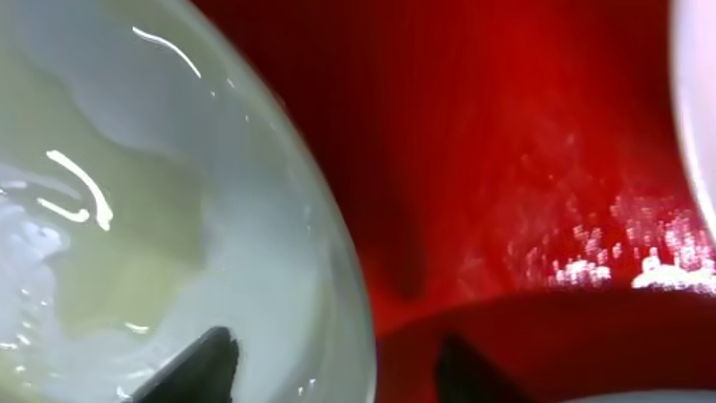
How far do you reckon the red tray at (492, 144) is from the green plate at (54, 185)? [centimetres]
around 10.2 cm
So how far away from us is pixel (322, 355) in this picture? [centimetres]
around 11.9 cm
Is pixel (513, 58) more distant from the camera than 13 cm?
nope
